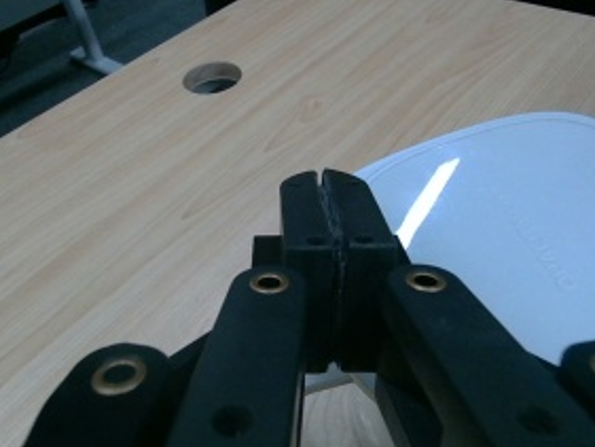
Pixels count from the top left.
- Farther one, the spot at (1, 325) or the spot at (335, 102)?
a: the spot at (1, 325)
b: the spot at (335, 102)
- b
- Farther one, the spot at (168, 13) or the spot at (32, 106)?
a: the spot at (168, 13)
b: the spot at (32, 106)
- a
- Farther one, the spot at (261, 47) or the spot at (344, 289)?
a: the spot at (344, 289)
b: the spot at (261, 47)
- b
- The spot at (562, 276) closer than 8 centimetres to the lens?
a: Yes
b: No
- b
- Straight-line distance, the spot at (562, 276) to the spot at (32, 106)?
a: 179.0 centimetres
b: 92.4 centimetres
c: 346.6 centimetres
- a
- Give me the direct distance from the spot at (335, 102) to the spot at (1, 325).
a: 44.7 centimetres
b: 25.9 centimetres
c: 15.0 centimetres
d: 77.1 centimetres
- b
